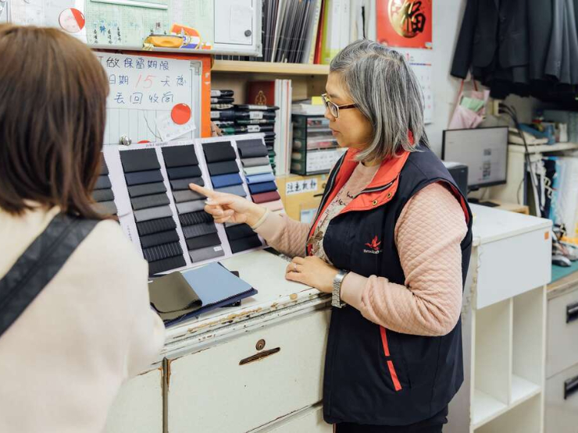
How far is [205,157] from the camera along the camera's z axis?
157 cm

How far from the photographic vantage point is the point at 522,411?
7.24ft

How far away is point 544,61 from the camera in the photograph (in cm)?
264

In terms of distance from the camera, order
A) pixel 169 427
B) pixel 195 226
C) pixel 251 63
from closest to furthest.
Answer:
pixel 169 427 < pixel 195 226 < pixel 251 63

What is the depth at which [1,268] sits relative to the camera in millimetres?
657

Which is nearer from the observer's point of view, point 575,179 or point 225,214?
point 225,214

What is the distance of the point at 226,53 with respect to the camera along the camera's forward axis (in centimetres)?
165

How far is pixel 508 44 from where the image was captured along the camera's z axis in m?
2.72

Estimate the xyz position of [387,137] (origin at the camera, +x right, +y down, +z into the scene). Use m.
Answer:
(0.21, -0.17, 1.27)

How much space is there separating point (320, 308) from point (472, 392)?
0.83 m

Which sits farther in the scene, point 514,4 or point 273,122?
point 514,4

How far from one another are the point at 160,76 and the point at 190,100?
11cm

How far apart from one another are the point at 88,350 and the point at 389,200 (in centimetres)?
74

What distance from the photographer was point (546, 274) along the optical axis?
6.64 ft

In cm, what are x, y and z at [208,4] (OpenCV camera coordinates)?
(-22, -57, 157)

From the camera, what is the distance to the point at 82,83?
71 cm

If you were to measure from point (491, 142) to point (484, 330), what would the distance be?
46.2 inches

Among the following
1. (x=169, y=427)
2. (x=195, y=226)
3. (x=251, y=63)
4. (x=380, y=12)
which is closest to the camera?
(x=169, y=427)

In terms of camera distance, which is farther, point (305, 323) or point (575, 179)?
point (575, 179)

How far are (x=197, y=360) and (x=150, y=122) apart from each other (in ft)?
2.34

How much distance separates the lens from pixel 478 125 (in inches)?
120

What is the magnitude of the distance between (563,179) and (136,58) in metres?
2.49

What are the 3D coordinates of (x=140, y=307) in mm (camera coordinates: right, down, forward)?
(-191, 117, 752)
